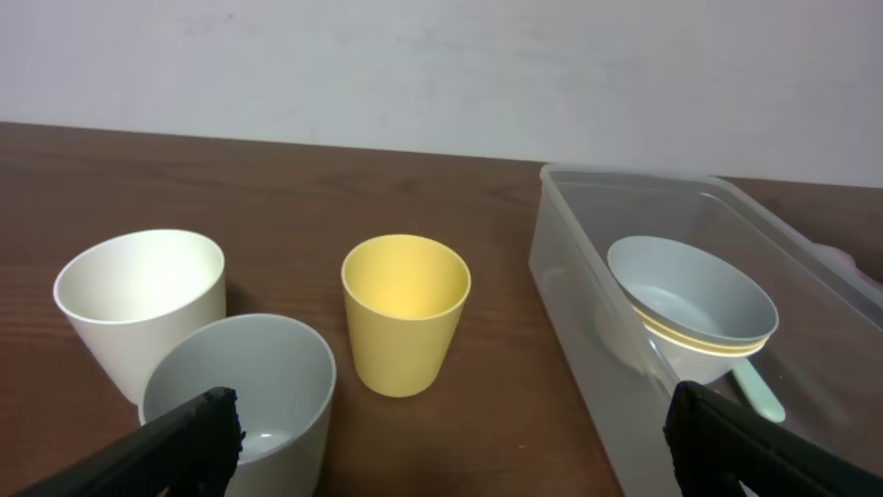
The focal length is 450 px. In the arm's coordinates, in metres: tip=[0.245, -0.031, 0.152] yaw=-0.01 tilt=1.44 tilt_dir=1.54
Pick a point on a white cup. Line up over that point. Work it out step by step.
White cup: pixel (140, 304)
Where the gripper would land: below the picture
Offset right in the picture: about -0.166 m
Offset up in the picture: about 0.143 m
Picture right, in the arm's axes = (cos(yaw), sin(yaw)) = (cos(-0.01), sin(-0.01)) = (1.000, -0.010)
Picture up, in the arm's axes = (-sin(yaw), cos(yaw)) = (0.010, 1.000)
Move = offset right * picture right + offset up * picture up = -0.166 * (1.000, -0.010) + 0.143 * (0.010, 1.000) = (-0.165, 0.145) m
Target = tip + move = (0.245, -0.031) + (-0.165, 0.145) = (0.080, 0.114) m
Distance to move = sqrt((-0.165)^2 + 0.145^2) = 0.220 m
Lined up before the move (within 0.02 m)? 0.220 >= 0.02, so no
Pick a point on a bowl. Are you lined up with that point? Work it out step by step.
Bowl: pixel (690, 296)
Where the gripper would land: below the picture
Offset right in the picture: about 0.224 m
Offset up in the picture: about 0.224 m
Picture right, in the arm's axes = (cos(yaw), sin(yaw)) = (cos(-0.01), sin(-0.01)) = (1.000, -0.010)
Picture up, in the arm's axes = (-sin(yaw), cos(yaw)) = (0.010, 1.000)
Move = offset right * picture right + offset up * picture up = 0.224 * (1.000, -0.010) + 0.224 * (0.010, 1.000) = (0.226, 0.222) m
Target = tip + move = (0.245, -0.031) + (0.226, 0.222) = (0.471, 0.191) m
Distance to move = sqrt(0.226^2 + 0.222^2) = 0.317 m
Lined up (within 0.02 m)? 0.317 >= 0.02, so no
